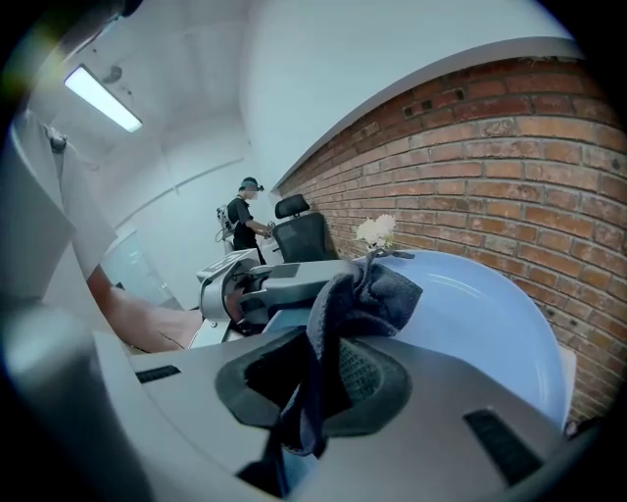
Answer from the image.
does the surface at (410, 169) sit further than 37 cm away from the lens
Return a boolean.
True
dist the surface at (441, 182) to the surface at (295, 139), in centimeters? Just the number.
102.4
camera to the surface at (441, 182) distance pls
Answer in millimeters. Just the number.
427
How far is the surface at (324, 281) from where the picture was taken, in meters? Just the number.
0.113
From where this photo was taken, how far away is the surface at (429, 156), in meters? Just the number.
0.418
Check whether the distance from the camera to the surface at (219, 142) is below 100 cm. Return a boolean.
False
